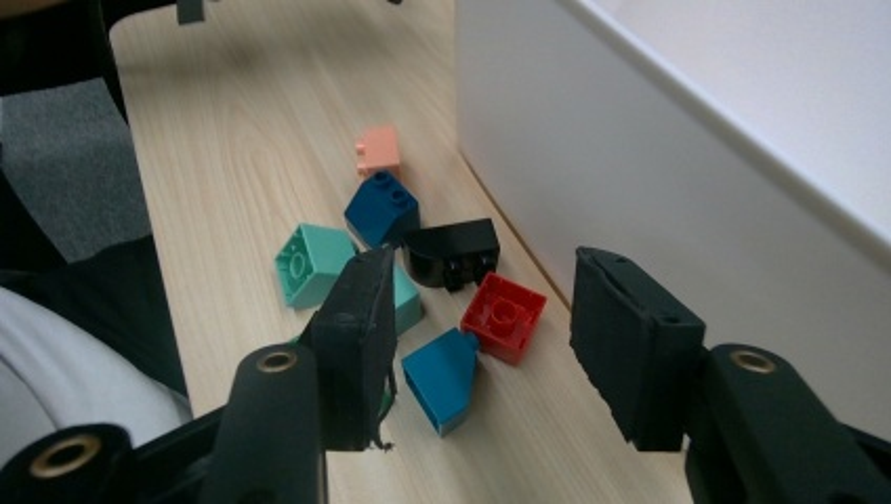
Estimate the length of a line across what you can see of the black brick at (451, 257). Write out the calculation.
True size ≈ 3.5 cm
Endpoints: (447, 226), (457, 290)
Apparent size = √((457 − 447)² + (290 − 226)²) = 65 px
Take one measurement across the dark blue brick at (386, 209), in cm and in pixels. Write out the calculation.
True size ≈ 3.8 cm
Endpoints: (359, 236), (407, 189)
Apparent size = √((407 − 359)² + (236 − 189)²) = 67 px
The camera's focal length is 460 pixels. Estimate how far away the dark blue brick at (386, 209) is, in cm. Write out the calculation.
Depth = focal length × true size / apparent size = 460 × 3.8 / 67 = 26.1 cm
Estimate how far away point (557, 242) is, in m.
0.21
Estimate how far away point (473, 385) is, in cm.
21.9
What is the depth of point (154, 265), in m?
0.33
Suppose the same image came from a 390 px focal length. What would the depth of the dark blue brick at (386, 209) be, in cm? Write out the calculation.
Depth = focal length × true size / apparent size = 390 × 3.8 / 67 = 22.1 cm
